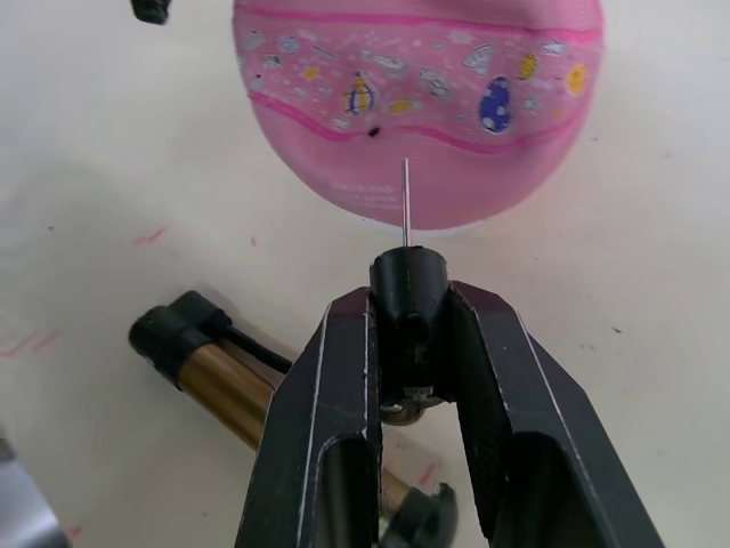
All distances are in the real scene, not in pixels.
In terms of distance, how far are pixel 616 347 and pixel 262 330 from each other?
0.19 metres

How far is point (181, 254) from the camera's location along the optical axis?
0.30 metres

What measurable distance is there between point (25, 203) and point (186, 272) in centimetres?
16.3

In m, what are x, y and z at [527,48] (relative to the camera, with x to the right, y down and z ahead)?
(0.070, -0.097, 0.192)

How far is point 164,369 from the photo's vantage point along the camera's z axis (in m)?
0.24

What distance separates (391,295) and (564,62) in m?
0.15

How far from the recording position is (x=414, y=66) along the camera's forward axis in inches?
8.71

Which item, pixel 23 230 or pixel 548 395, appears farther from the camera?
pixel 23 230

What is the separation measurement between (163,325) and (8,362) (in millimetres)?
121

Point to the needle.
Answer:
(405, 200)

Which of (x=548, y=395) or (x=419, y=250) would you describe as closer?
(x=548, y=395)

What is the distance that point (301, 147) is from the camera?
0.23 metres

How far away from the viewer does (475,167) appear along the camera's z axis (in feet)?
0.67

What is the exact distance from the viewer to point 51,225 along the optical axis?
326mm

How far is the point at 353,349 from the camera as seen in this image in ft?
0.24

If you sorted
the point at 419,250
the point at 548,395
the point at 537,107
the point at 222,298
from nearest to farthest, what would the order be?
the point at 548,395 → the point at 419,250 → the point at 537,107 → the point at 222,298

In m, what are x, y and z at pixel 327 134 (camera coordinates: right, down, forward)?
(-0.019, -0.070, 0.225)

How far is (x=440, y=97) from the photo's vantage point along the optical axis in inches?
8.55
